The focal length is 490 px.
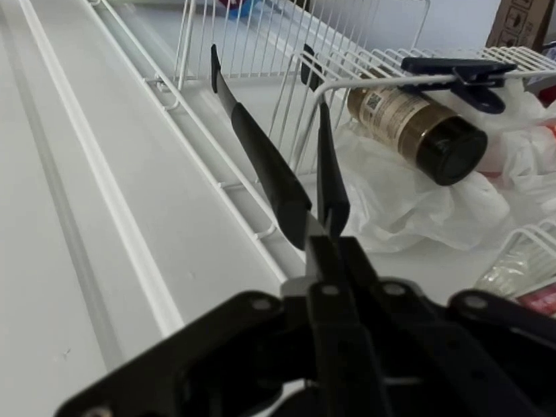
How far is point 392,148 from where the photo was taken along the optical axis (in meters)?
0.36

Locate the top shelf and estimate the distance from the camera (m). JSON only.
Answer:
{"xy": [543, 234], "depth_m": 0.228}

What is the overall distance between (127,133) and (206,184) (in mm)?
99

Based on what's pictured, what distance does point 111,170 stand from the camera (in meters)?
0.39

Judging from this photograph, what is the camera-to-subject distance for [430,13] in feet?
4.31

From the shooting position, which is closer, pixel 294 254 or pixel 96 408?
pixel 96 408

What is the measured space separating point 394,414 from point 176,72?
1.744 ft

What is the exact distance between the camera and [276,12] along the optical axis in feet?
2.60

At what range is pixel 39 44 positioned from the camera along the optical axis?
557mm

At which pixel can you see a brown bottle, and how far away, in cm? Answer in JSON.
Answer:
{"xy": [402, 123], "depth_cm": 34.9}

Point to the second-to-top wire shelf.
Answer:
(389, 80)

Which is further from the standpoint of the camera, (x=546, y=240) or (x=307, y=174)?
(x=307, y=174)

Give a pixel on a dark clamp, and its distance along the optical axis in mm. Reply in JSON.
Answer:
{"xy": [459, 72], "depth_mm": 341}

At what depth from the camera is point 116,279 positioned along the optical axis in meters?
0.31

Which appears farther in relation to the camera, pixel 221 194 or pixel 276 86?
pixel 276 86

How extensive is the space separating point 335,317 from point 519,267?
144 millimetres

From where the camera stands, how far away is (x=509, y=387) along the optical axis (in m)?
0.09

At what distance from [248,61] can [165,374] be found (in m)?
0.57

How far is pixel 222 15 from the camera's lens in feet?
2.51

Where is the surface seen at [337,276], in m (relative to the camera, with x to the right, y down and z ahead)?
(0.016, 0.019, 0.139)

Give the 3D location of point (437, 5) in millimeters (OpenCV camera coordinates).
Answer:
(401, -514, 1287)
